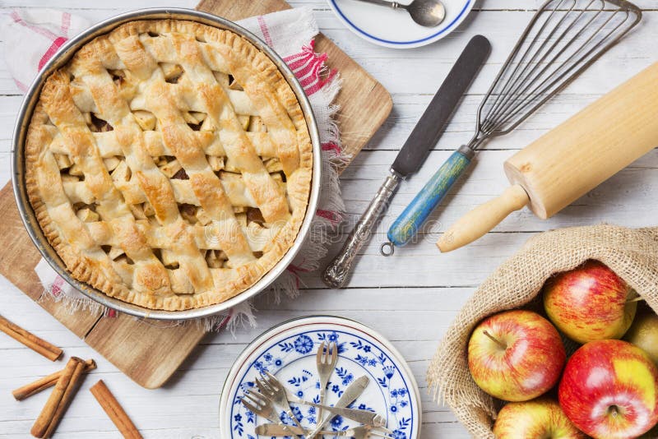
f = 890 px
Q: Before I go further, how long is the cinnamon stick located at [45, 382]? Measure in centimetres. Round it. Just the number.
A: 8
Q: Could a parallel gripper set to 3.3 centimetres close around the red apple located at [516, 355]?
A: no
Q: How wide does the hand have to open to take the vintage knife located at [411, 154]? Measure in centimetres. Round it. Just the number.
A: 2
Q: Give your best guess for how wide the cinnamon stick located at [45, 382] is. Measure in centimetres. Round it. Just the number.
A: 1
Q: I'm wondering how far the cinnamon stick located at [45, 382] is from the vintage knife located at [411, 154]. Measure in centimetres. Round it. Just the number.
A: 39
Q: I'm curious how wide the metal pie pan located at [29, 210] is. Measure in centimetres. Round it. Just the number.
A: 26
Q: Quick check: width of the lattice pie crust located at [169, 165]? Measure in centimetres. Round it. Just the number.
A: 24
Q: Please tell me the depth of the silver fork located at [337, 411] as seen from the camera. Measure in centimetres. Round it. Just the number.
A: 76
